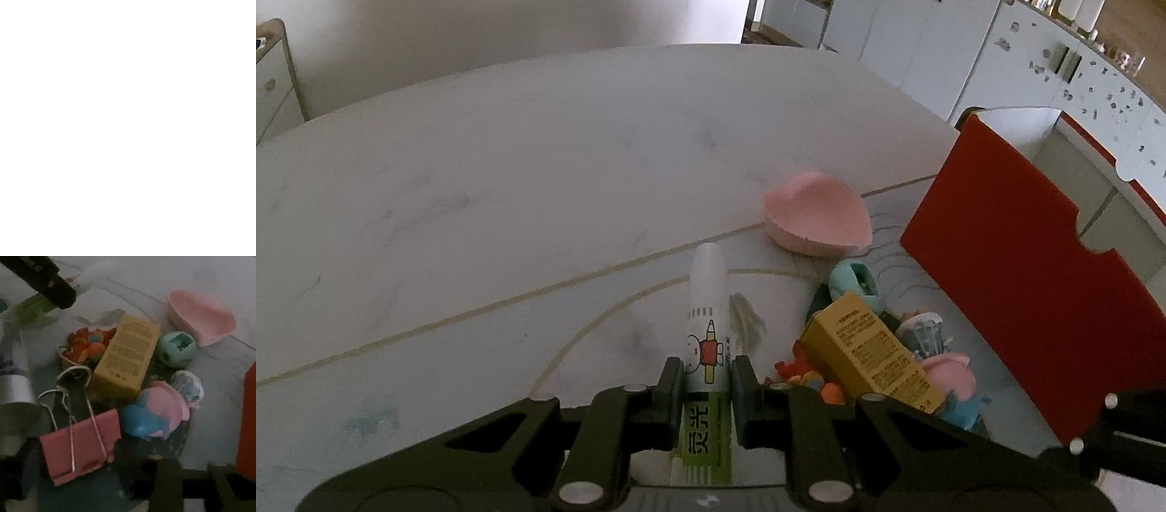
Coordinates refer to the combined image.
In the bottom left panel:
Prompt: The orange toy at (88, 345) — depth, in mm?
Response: approx. 200 mm

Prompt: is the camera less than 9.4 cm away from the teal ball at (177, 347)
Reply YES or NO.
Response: NO

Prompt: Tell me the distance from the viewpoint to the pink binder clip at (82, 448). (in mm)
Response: approx. 137 mm

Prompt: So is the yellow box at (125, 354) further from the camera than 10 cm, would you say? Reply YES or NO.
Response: YES

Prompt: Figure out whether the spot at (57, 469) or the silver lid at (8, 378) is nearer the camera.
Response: the spot at (57, 469)

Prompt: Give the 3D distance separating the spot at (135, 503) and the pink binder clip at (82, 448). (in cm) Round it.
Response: approx. 5 cm

